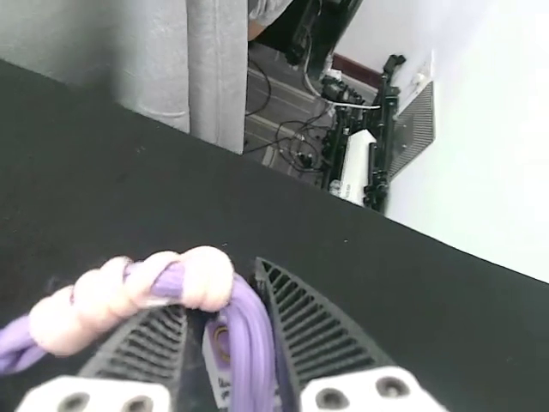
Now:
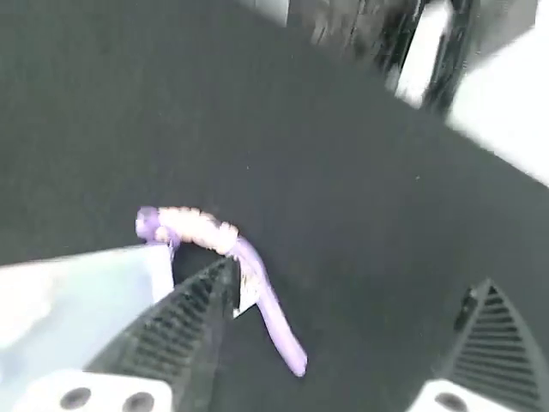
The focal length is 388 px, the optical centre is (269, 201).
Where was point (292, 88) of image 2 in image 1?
[231, 178]
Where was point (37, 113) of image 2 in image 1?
[64, 210]
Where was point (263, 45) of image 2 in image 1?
[209, 154]
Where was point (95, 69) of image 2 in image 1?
[101, 179]
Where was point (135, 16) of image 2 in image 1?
[125, 146]
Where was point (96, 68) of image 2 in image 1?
[102, 178]
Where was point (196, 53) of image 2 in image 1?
[166, 163]
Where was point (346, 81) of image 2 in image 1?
[265, 170]
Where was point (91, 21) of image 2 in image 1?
[97, 151]
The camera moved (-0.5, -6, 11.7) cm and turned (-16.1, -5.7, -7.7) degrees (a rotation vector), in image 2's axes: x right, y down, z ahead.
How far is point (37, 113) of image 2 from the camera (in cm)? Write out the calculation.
In image 1: (64, 210)
Lens distortion: small
Corrected for the turn = (64, 210) rotated by (16.1, 5.7, 7.7) degrees = (112, 76)
Shift in x = 112 − 37 = 75 px
Pixels from centre = 112 − 269 = -157 px
Depth = (focal length × move right − pixels from centre × move ahead) ÷ shift = (388 × (-0.5) − (-157) × 11.7) ÷ 75 = (-194 − (-1836.9)) ÷ 75 = 1642.9 ÷ 75 = 21.9 cm
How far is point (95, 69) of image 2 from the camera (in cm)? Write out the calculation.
In image 1: (101, 179)
Lens distortion: small
Corrected for the turn = (101, 179) rotated by (16.1, 5.7, 7.7) degrees = (148, 47)
Shift in x = 148 − 95 = 53 px
Pixels from centre = 148 − 269 = -121 px
Depth = (focal length × move right − pixels from centre × move ahead) ÷ shift = (388 × (-0.5) − (-121) × 11.7) ÷ 53 = (-194 − (-1415.7)) ÷ 53 = 1221.7 ÷ 53 = 23.1 cm
